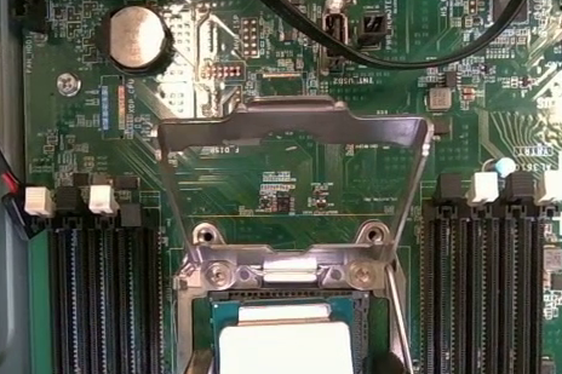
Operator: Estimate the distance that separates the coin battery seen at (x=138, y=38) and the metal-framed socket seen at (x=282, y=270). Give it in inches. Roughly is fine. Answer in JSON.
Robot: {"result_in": 4}
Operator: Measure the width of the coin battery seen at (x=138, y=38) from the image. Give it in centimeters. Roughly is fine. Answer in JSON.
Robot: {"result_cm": 2}
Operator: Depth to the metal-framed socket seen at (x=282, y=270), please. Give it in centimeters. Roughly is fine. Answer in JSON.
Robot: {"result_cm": 15}
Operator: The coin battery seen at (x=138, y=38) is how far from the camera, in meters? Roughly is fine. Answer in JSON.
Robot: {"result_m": 0.16}
